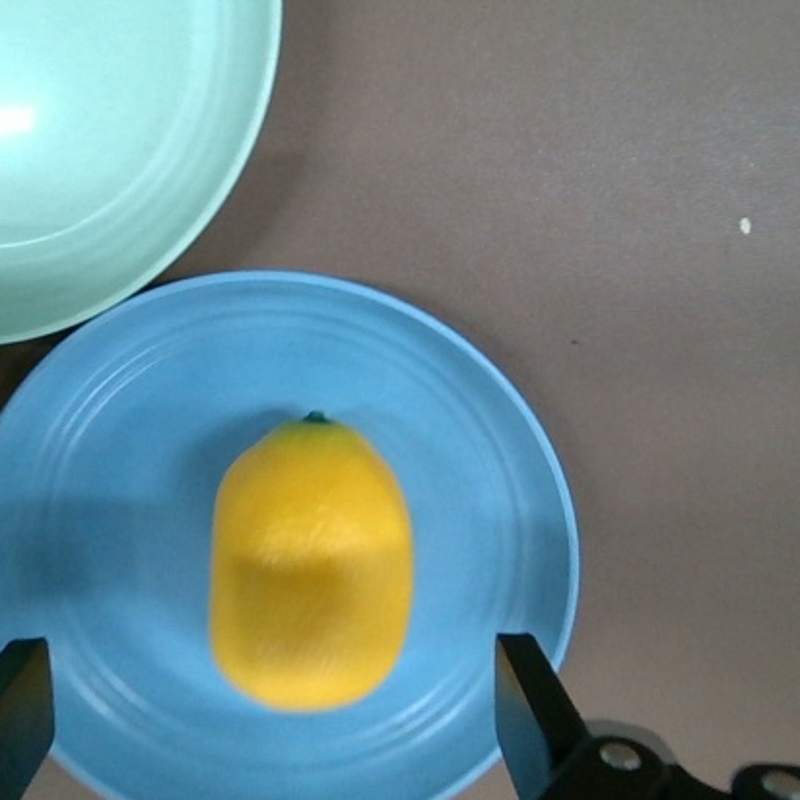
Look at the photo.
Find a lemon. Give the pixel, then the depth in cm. (313, 564), 20.8cm
